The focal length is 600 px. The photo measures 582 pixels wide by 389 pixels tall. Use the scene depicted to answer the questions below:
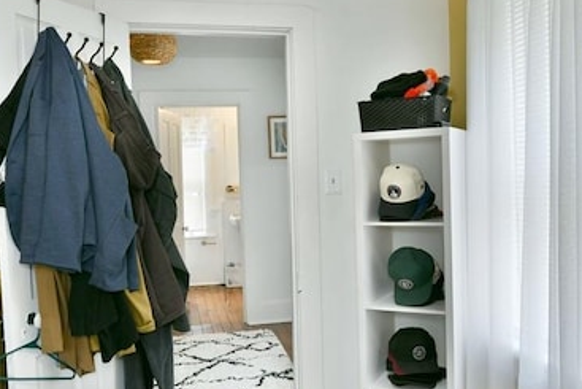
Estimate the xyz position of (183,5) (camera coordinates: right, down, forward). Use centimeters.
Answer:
(-48, -83, 269)

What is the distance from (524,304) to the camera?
85.3 inches

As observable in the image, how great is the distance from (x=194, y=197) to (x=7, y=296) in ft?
16.6

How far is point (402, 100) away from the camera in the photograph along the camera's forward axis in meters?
2.45

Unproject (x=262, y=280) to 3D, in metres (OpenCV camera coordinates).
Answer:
(-0.26, 0.78, 5.44)

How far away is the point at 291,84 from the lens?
282 cm

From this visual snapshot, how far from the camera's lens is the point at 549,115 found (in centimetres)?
206

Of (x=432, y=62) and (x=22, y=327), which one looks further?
(x=432, y=62)

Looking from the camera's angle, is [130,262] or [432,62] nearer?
[130,262]

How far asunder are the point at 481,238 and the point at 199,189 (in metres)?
4.95

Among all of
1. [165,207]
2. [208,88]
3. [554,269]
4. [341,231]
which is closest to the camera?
[554,269]

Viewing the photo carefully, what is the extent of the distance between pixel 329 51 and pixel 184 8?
0.69m

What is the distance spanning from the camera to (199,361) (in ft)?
14.0

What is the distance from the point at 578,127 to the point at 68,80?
5.45ft

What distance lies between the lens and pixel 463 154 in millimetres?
2497

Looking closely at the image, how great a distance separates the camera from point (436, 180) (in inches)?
112

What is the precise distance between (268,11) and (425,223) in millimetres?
1188

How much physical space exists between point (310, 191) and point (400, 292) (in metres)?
0.65

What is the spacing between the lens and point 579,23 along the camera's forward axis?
1885 millimetres

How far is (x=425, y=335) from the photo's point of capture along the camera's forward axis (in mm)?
2588

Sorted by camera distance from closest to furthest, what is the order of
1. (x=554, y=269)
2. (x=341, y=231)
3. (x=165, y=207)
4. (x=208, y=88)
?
(x=554, y=269) < (x=165, y=207) < (x=341, y=231) < (x=208, y=88)

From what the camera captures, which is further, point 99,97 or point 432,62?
point 432,62

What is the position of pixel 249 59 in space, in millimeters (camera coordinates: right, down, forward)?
(-370, -1203, 5426)
